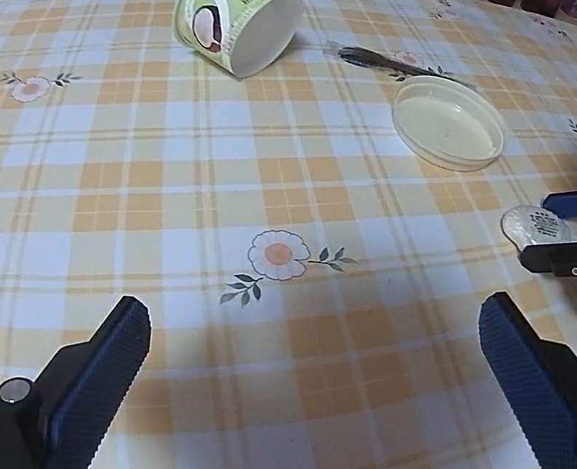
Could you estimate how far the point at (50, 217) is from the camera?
around 0.216 meters
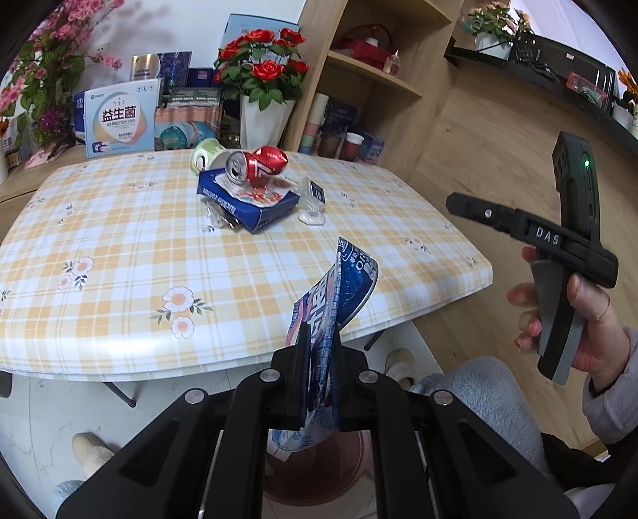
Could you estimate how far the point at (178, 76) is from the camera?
around 0.526 meters
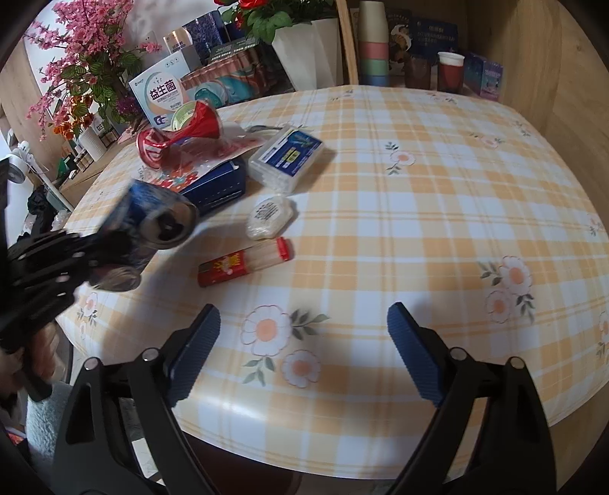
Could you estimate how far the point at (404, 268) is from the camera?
around 0.168 meters
